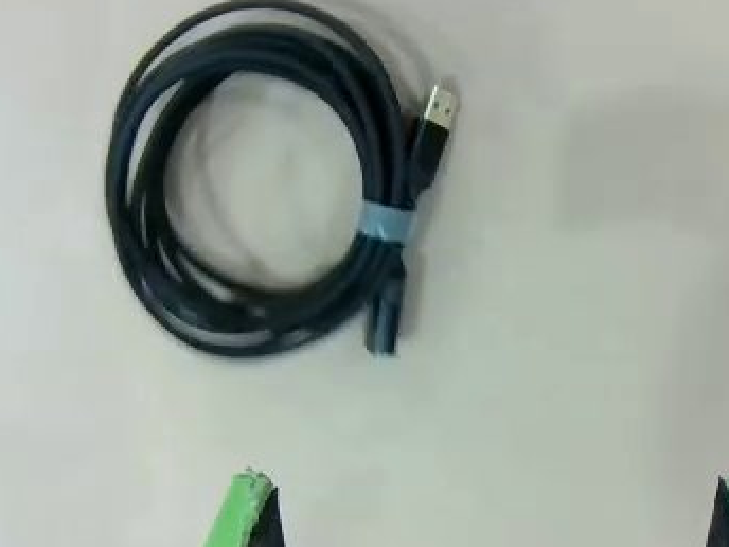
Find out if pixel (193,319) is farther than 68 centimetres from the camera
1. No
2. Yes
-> 1
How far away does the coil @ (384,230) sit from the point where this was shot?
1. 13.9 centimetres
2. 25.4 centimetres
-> 2
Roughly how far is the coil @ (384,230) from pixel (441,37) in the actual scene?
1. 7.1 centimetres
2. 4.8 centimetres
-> 1
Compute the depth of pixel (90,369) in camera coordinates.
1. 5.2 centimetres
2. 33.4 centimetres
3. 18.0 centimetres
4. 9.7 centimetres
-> 2
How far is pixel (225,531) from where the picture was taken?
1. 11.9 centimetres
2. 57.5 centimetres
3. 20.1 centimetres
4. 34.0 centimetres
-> 1
